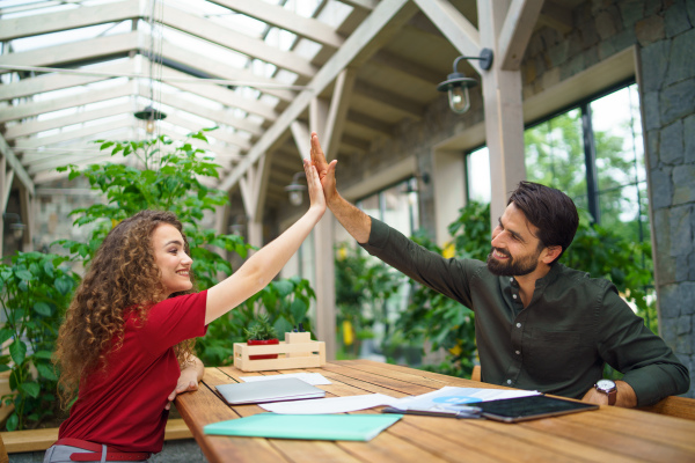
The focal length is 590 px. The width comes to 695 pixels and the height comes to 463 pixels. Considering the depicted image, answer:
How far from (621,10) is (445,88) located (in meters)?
1.68

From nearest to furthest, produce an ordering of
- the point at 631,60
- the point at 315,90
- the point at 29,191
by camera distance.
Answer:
the point at 631,60, the point at 315,90, the point at 29,191

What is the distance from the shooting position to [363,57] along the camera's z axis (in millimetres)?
4832

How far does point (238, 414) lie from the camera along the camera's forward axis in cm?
111

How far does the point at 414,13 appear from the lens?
4059 millimetres

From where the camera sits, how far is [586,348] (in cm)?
158

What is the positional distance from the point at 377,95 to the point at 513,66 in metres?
3.69

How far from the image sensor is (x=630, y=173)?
422 centimetres

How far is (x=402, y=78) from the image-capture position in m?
6.01

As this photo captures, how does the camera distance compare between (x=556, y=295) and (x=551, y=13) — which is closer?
(x=556, y=295)

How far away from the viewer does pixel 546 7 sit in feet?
13.5

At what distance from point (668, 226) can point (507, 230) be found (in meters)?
2.19

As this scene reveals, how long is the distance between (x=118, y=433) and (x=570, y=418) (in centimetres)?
97

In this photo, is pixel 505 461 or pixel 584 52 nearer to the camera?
pixel 505 461

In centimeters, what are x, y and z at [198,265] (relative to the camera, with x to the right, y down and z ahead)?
(-70, 16, 278)

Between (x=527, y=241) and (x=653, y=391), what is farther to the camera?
(x=527, y=241)

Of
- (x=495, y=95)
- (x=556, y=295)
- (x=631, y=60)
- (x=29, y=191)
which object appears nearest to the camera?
(x=556, y=295)

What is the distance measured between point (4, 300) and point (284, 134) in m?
4.75

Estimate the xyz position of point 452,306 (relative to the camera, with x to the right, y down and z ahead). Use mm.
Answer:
(644, 459, 3619)

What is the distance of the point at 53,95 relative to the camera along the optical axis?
7730mm

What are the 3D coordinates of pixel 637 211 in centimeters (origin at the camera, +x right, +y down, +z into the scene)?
(205, -14, 416)

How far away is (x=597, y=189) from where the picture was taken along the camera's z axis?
4.54 m

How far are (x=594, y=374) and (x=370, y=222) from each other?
0.79m
